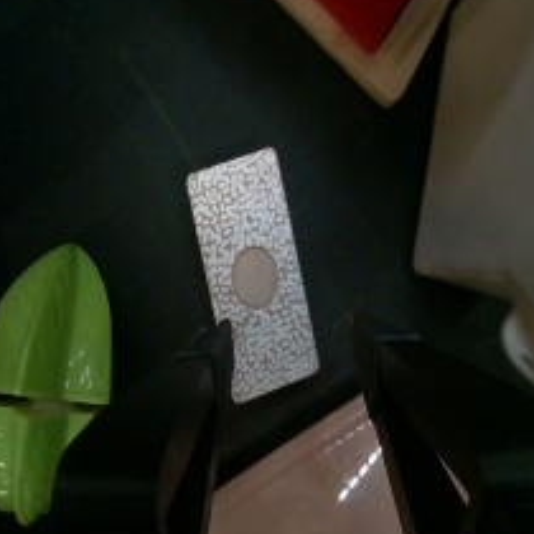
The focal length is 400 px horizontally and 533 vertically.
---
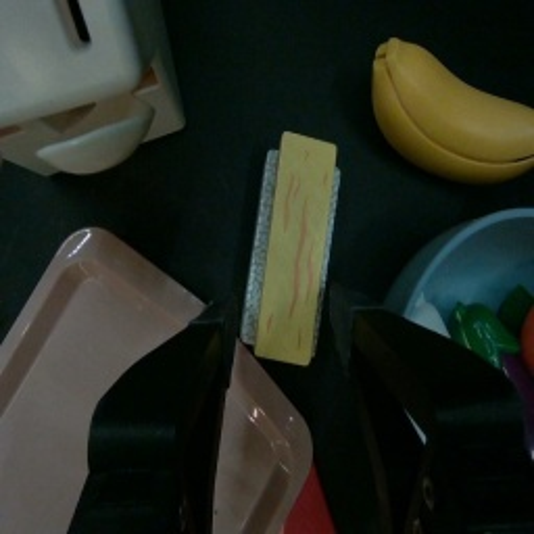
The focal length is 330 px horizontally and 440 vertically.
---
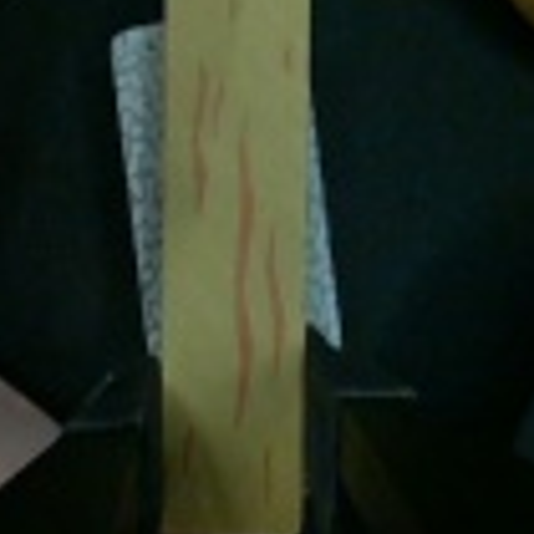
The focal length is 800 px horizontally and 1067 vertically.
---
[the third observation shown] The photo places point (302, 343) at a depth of 13.5 cm.
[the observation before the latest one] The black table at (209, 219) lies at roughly 16.6 cm from the camera.
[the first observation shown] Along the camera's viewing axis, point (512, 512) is 6.8 cm out.
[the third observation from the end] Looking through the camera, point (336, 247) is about 18.1 cm away.
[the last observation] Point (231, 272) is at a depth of 13.4 cm.
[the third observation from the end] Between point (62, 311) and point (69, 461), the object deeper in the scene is point (62, 311).
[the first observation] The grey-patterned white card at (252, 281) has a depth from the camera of 15.4 cm.
